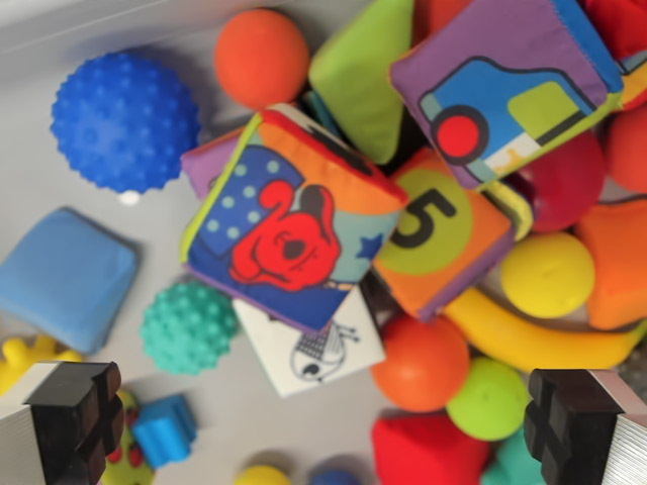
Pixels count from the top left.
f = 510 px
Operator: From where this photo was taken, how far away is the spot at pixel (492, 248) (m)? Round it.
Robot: Roughly 0.30 m from the viewpoint.
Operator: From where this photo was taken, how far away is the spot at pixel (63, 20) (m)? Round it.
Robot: Roughly 0.28 m from the viewpoint.
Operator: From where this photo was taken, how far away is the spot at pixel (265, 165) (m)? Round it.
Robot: Roughly 0.22 m from the viewpoint.
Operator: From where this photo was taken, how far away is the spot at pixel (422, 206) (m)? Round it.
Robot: Roughly 0.30 m from the viewpoint.
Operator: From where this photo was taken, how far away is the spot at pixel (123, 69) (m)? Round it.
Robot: Roughly 0.29 m from the viewpoint.
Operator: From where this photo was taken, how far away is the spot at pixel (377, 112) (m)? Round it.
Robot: Roughly 0.29 m from the viewpoint.
